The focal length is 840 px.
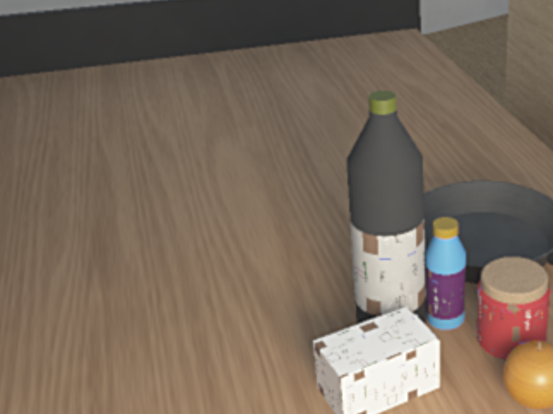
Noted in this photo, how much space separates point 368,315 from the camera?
1024 mm

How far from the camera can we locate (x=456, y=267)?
3.261 ft

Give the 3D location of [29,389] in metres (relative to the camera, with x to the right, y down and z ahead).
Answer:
(-0.275, 0.209, 1.042)

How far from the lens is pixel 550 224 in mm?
1186

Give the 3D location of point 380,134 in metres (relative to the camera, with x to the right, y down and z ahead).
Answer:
(0.115, -0.080, 0.915)

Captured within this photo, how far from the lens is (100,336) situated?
3.656 ft

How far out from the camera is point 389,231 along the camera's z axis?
95.0 cm

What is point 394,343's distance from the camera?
920mm

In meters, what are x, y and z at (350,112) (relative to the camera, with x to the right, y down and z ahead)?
(0.147, -0.188, 1.655)

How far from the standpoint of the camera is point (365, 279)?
3.279ft

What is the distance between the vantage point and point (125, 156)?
156.5cm

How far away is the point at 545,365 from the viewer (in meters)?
0.86
